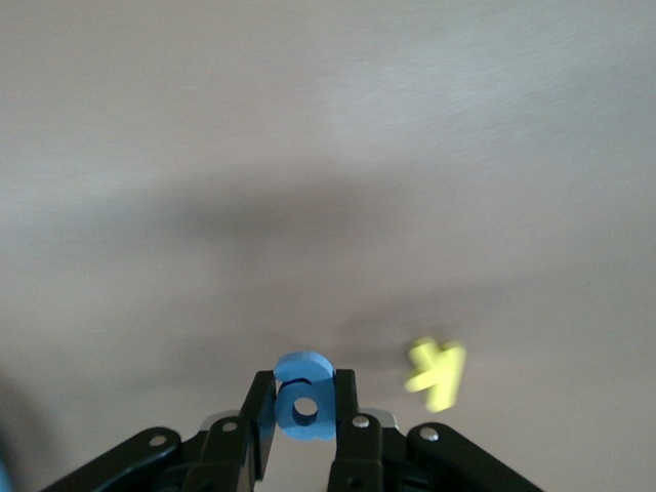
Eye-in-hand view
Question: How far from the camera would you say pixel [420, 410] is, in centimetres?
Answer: 20.1 cm

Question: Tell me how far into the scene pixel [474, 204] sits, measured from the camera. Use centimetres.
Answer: 17.6 cm

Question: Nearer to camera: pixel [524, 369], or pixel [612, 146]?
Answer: pixel [612, 146]

